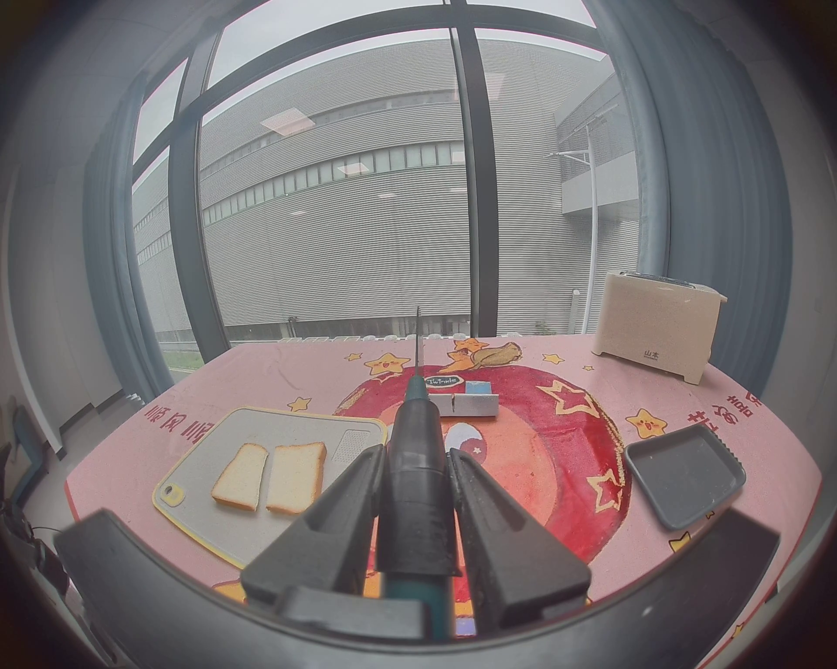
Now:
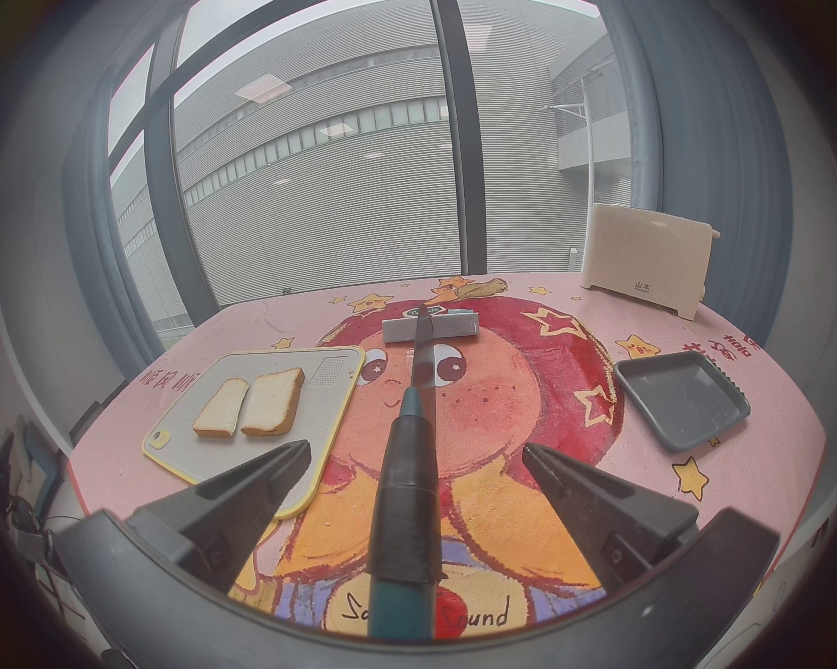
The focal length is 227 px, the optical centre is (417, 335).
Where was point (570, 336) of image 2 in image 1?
[584, 415]
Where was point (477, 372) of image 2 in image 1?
[498, 456]
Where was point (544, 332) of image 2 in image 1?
[559, 410]
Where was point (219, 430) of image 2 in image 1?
[241, 503]
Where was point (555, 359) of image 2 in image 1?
[570, 442]
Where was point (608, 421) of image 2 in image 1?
[616, 506]
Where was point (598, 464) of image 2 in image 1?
[604, 547]
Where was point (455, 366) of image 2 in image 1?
[477, 449]
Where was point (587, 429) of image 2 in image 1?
[597, 514]
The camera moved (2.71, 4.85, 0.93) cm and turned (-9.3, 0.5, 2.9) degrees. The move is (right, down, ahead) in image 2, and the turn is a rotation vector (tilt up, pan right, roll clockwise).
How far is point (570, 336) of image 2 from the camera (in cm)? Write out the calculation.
In image 1: (584, 415)
Lens distortion: too large to triangulate
Depth ≈ 24.4 cm
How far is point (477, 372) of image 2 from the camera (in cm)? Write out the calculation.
In image 1: (498, 456)
Lens distortion: too large to triangulate
Depth ≈ 21.6 cm
